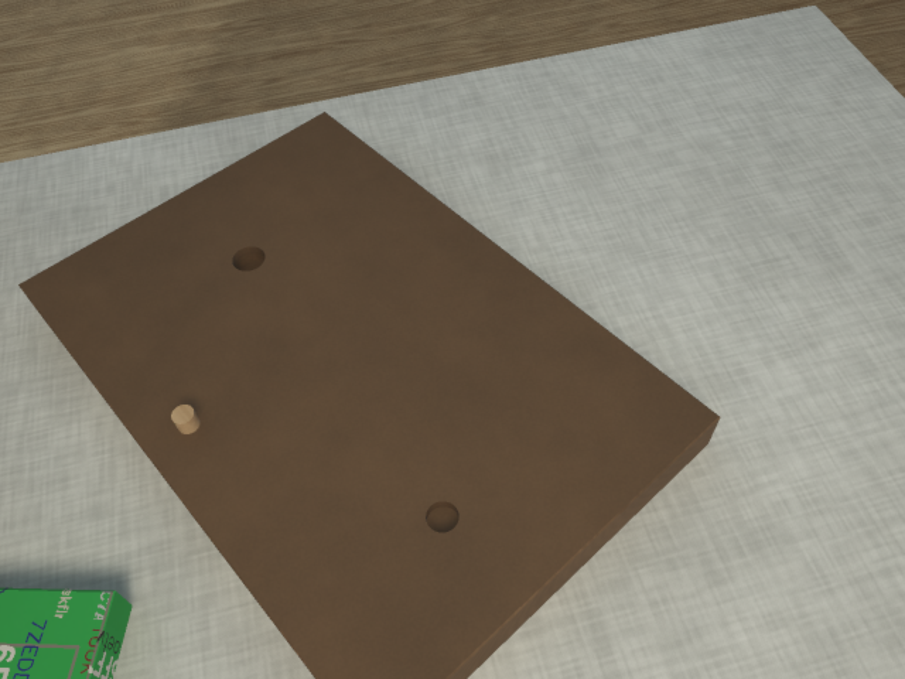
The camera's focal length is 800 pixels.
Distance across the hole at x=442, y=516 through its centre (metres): 0.01m
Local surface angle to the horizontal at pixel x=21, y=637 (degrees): 0°
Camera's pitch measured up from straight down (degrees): 36°
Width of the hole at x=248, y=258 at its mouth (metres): 0.01m
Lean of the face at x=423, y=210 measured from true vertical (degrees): 90°
